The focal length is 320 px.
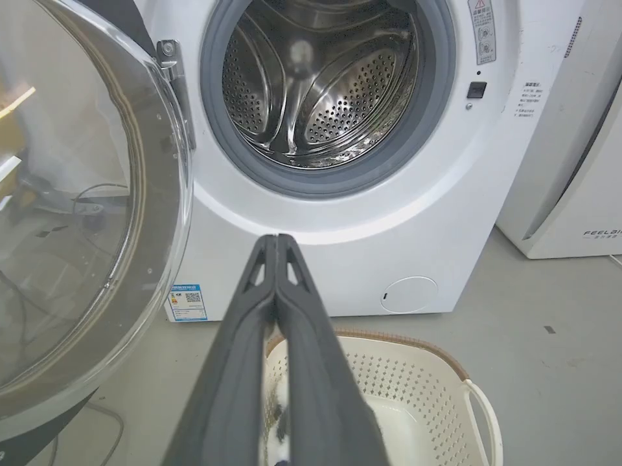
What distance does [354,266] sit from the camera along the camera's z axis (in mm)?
604

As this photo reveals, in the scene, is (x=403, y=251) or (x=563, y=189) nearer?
(x=403, y=251)

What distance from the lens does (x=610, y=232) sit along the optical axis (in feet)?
2.80

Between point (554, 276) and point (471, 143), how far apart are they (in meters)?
0.59

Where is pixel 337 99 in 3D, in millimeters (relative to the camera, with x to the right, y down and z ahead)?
(64, -335, 795)

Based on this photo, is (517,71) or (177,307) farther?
(177,307)

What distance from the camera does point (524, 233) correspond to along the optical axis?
0.91m

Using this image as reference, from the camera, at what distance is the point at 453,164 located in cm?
51.4

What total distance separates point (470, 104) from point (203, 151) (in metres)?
0.39

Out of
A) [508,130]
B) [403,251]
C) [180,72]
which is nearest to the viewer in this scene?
[180,72]

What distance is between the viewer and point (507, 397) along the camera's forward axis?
0.60 metres

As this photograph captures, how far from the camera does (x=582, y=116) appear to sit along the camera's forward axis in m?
0.70

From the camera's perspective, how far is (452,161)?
51.2 cm

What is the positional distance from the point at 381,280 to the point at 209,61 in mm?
478

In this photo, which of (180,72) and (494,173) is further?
(494,173)

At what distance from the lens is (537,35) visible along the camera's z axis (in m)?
0.40

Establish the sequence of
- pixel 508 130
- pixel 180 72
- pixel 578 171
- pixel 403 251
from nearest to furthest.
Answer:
pixel 180 72 → pixel 508 130 → pixel 403 251 → pixel 578 171

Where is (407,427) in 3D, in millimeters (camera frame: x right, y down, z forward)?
(157, 322, 537)

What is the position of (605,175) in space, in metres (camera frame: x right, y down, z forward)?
(0.654, -0.129, 0.728)

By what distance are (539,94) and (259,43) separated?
0.55 meters

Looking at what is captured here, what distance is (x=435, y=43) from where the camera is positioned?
0.41m

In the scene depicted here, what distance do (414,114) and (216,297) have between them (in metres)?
0.48

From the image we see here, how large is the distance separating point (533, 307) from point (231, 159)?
0.77 metres
